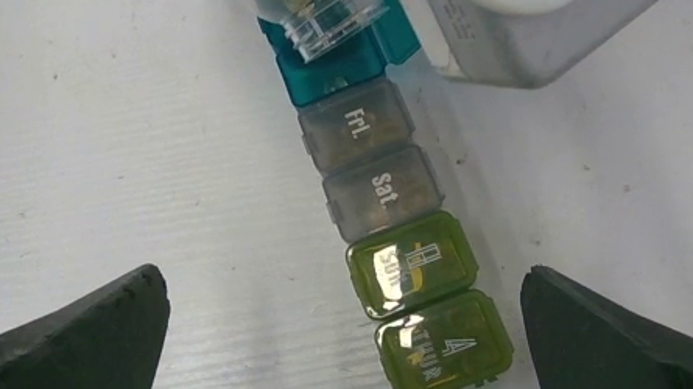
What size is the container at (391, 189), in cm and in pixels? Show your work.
True size ≈ 3.9 cm
Edge pixels: (330, 213), (434, 173)
Apparent size = √((434 − 330)² + (213 − 173)²) = 111 px
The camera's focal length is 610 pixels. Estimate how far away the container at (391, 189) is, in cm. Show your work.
Depth = focal length × true size ÷ apparent size = 610 × 3.9 ÷ 111 = 21.4 cm
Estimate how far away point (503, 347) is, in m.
0.194
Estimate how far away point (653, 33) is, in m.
0.242
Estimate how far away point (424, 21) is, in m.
0.100
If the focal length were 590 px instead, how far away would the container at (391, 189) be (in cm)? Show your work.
Depth = focal length × true size ÷ apparent size = 590 × 3.9 ÷ 111 = 20.7 cm
